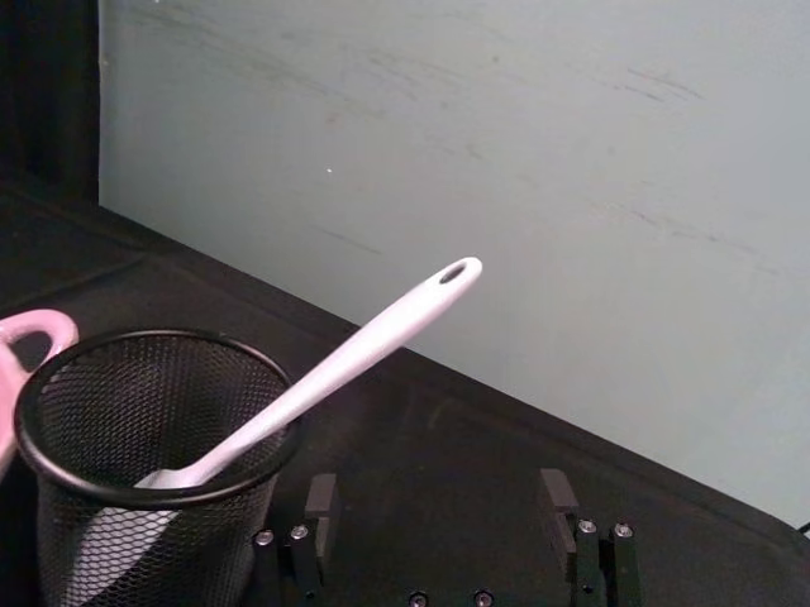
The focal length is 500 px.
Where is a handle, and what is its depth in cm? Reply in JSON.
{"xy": [425, 302], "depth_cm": 16.6}
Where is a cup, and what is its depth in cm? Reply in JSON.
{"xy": [38, 321], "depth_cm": 22.7}
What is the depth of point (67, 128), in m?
0.79
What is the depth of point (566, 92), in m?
0.61
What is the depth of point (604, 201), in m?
0.64
